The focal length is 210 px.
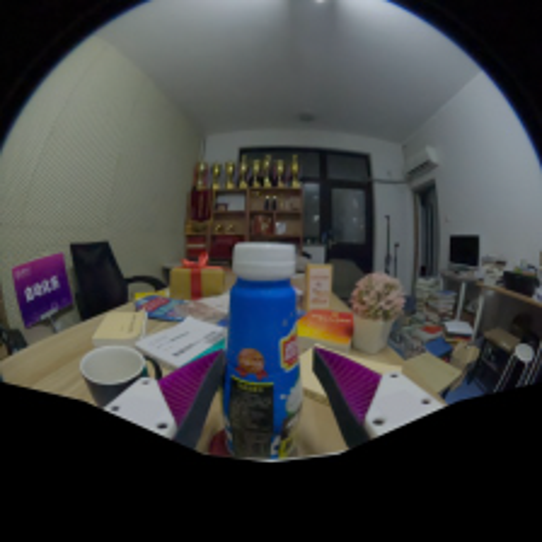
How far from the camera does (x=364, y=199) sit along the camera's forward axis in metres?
3.330

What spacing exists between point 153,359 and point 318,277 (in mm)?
547

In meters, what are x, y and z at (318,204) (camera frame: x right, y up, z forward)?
(0.770, 1.099, 3.385)

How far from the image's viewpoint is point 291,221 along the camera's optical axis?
128.49 inches

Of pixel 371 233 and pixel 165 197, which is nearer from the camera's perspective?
pixel 165 197

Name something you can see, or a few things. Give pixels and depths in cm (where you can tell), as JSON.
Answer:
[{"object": "black chair", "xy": [97, 272], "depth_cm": 117.2}, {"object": "wooden table", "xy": [73, 347]}, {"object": "shelf", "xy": [248, 206], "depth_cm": 317.2}, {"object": "blue plastic bottle", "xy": [262, 339], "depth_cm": 11.2}, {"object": "dark bowl-like cup", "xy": [112, 371]}]

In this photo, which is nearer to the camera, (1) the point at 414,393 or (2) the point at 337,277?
(1) the point at 414,393

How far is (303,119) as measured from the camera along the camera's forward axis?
9.338 feet

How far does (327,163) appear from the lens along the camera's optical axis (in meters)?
3.296

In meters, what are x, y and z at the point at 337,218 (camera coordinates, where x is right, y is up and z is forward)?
(1.103, 0.861, 3.395)

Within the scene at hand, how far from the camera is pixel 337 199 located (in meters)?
3.360

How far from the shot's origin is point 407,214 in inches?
128.56

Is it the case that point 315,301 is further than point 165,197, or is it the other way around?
point 165,197

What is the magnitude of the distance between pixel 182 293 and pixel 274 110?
10.389 feet

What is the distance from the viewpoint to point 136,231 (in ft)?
6.577

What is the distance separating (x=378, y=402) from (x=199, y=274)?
0.771m

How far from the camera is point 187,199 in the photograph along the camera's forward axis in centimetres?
309.5

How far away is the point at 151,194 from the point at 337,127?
3177 mm
